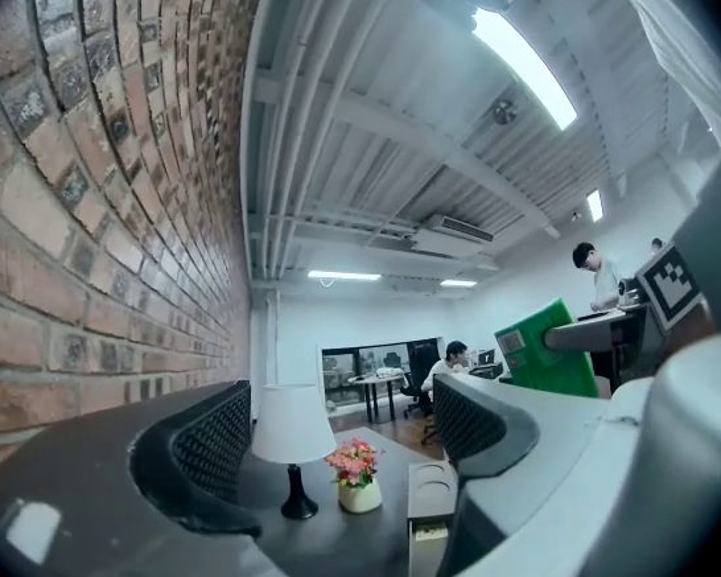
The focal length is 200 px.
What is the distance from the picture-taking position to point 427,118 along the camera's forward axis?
53.12 inches

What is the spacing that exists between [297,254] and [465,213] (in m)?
2.777

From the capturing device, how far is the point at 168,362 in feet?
1.224

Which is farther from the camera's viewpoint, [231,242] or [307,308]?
[307,308]

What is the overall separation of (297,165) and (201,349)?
175.3 cm

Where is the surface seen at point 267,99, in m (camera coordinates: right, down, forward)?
(-0.567, -1.202, 0.871)

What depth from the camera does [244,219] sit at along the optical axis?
65.71 inches

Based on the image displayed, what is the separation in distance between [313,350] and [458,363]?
2.648m

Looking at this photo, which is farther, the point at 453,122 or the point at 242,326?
the point at 242,326

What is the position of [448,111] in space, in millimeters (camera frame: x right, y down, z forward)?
(792, -1489, 1286)

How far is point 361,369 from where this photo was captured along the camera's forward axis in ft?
13.861

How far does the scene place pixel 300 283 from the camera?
3.586m

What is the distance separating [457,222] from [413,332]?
2922mm

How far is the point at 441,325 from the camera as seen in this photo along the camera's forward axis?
509.1 centimetres

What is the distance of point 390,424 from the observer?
2962 millimetres

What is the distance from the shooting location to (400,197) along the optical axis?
91.39 inches

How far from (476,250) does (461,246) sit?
39.0cm

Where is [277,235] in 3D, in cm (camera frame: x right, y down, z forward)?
(-92.6, -59.4, 207.6)

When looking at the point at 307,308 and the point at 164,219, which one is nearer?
the point at 164,219

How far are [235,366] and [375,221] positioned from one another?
2.256 metres

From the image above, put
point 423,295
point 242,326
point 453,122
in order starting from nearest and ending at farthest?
point 453,122 → point 242,326 → point 423,295

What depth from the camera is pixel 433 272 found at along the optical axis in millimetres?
4376

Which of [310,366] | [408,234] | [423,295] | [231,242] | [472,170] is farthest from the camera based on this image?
[423,295]
